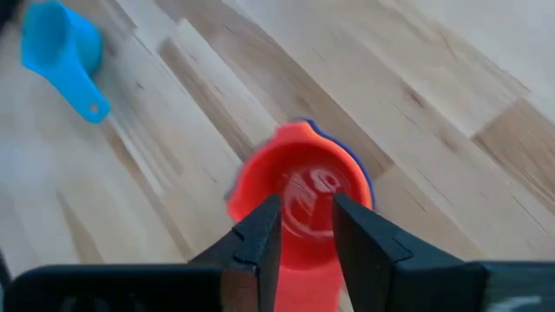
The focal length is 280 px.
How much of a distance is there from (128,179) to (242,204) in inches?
6.75

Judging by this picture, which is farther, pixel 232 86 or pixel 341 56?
pixel 232 86

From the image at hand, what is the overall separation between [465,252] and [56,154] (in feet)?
1.351

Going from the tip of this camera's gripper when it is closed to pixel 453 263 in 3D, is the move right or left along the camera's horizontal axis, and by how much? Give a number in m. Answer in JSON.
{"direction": "right", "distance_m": 0.025}

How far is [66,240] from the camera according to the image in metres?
0.308

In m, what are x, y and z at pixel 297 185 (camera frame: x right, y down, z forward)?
(0.009, 0.020, 0.189)

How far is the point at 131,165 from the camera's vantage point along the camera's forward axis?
283 mm

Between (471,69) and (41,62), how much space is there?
0.392 meters

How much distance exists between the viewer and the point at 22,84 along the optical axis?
0.354m

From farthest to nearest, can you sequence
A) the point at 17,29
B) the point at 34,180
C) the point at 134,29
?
the point at 17,29, the point at 34,180, the point at 134,29

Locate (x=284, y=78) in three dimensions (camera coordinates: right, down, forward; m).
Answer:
(0.001, -0.064, 0.232)

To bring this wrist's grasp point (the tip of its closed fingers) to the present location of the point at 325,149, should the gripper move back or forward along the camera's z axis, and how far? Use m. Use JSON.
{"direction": "forward", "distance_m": 0.051}

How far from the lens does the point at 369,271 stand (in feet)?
0.233

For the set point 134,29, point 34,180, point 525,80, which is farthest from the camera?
point 34,180

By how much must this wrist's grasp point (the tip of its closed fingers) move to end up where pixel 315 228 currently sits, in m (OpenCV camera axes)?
(0.011, 0.029, 0.076)

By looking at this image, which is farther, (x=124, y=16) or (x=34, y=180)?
(x=34, y=180)

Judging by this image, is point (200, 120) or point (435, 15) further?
point (200, 120)

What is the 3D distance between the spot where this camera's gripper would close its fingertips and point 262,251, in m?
0.049

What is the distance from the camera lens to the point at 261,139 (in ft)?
0.772

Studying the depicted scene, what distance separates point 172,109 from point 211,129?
0.050 meters

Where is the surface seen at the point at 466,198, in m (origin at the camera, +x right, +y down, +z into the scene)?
(0.120, 0.028, 0.182)

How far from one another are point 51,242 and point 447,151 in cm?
40.9

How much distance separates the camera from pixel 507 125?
177 mm

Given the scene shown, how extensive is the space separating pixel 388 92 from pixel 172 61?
203mm

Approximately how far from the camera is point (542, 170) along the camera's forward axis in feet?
0.556

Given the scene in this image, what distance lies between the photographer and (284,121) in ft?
0.752

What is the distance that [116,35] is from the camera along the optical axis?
30.3 centimetres
